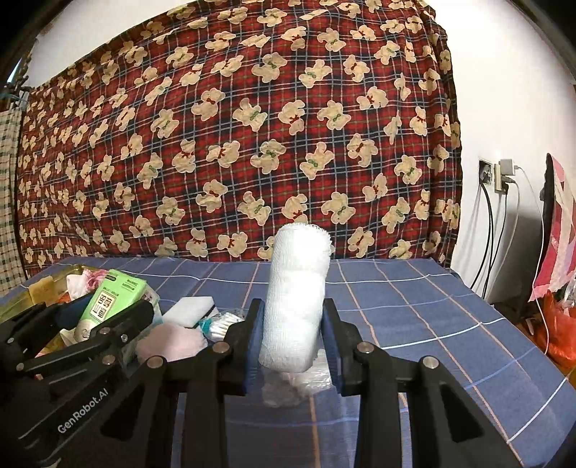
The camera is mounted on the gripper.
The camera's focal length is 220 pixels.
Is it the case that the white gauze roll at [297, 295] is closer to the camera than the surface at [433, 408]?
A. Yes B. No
B.
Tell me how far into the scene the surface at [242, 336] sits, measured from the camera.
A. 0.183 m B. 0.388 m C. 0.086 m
C.
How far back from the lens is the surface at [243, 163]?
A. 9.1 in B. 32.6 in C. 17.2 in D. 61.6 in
C.
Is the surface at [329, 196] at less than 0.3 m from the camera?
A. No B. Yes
A.
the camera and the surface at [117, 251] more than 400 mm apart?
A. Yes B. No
A.
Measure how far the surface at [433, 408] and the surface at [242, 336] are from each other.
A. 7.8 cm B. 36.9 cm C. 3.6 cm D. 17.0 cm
A.
